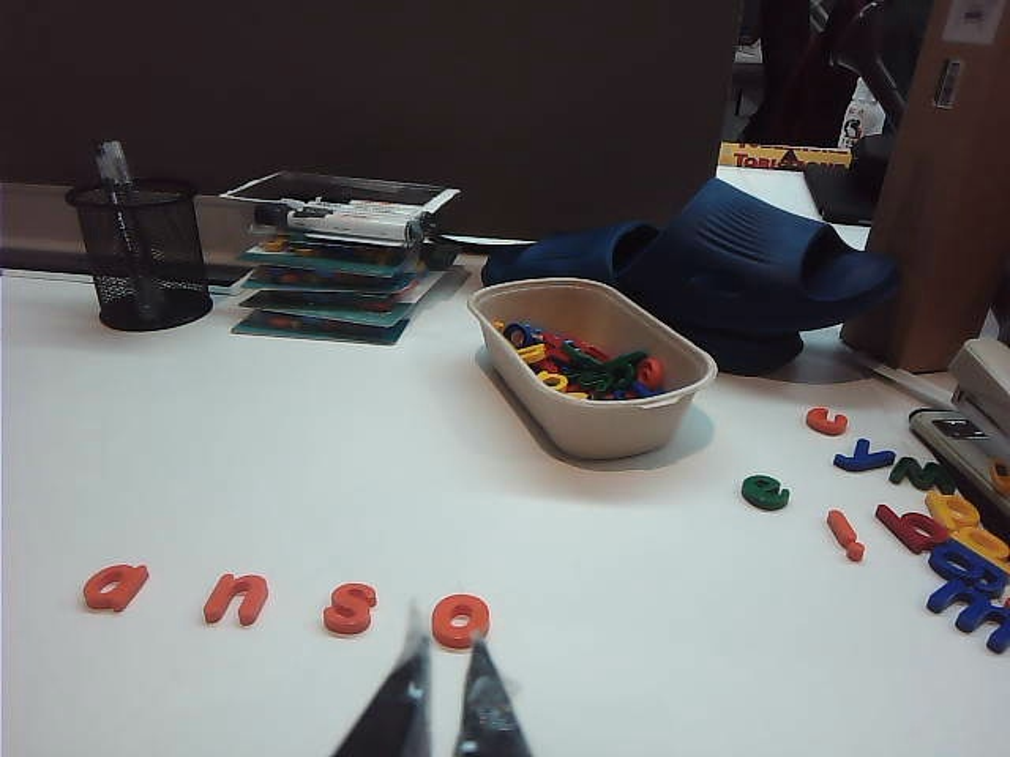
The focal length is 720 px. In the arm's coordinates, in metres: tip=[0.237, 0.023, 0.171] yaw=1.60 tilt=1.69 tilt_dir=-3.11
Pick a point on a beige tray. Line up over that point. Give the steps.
Beige tray: at (592, 413)
Where the gripper would land: below the image
Offset right in the image: about 0.048 m
Offset up in the image: about 0.269 m
Image right, in the arm's axes = (cos(yaw), sin(yaw)) = (cos(1.60), sin(1.60)) = (-0.029, 1.000)
Image up, in the arm's axes = (-sin(yaw), cos(yaw)) = (-1.000, -0.029)
Move = offset right * image right + offset up * image up = 0.048 * (-0.029, 1.000) + 0.269 * (-1.000, -0.029) = (-0.270, 0.040) m
Target = tip + move = (0.237, 0.023) + (-0.270, 0.040) = (-0.033, 0.063) m
Length of the move = sqrt((-0.270)^2 + 0.040^2) = 0.273 m
Lined up before the move (within 0.02 m)? 0.273 >= 0.02, so no
